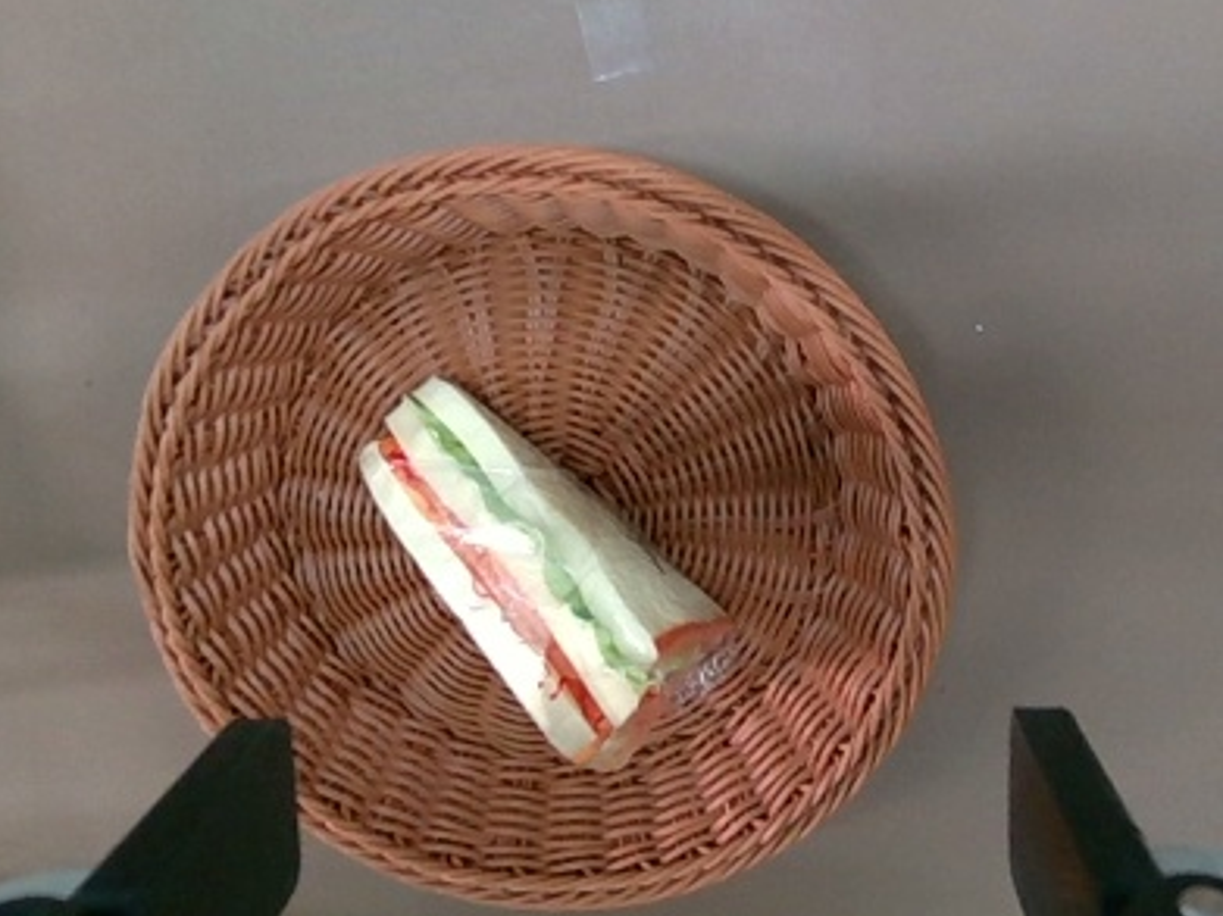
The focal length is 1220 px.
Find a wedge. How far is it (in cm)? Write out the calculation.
Position in the image: (542, 573)
Endpoints: (462, 624), (604, 506)
Size in the image = √((604 - 462)² + (624 - 506)²) = 185 px
Physical size ≈ 6.1 cm
Distance from the camera = focal length · physical size / size in the image = 1220 · 6.1 / 185 = 40.2 cm
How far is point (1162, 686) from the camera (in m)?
0.50
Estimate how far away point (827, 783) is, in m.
0.45
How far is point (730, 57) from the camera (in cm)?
45.6
